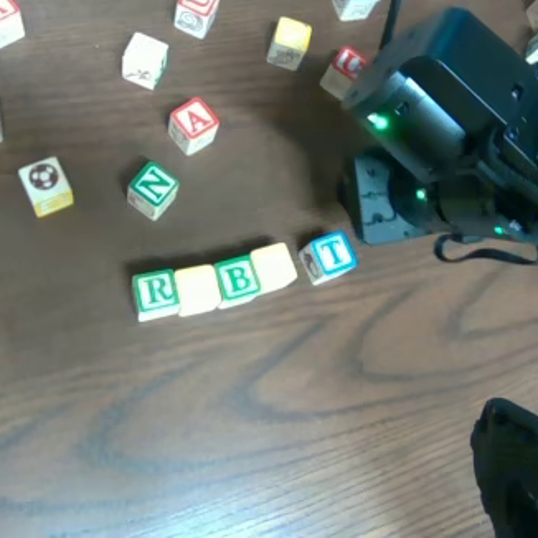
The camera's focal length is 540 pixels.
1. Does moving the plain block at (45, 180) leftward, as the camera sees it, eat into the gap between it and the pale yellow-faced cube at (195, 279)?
No
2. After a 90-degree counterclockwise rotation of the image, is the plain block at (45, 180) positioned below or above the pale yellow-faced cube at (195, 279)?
Below
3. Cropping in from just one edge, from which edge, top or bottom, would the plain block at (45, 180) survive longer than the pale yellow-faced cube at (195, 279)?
Bottom
